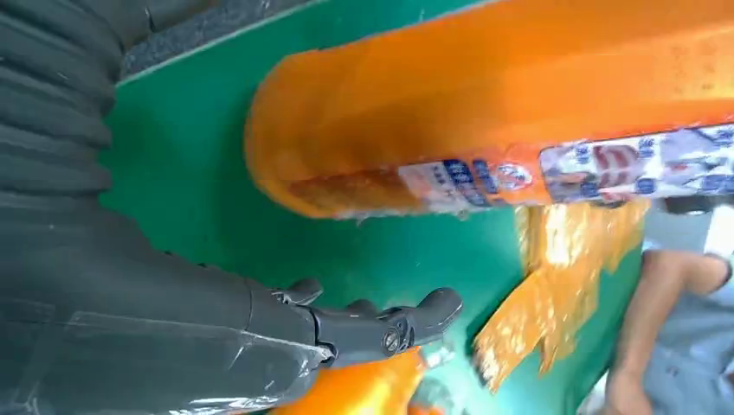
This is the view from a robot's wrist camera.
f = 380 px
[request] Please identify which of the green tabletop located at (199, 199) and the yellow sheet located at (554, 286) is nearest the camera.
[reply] The green tabletop.
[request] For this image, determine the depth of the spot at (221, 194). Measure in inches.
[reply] 7.8 inches.
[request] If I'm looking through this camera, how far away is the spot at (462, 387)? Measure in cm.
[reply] 42.3 centimetres.
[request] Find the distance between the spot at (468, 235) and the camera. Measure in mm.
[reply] 344 millimetres.
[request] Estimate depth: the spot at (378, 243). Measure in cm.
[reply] 27.9 centimetres.
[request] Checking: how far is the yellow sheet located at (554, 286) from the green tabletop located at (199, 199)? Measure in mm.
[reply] 447 millimetres.
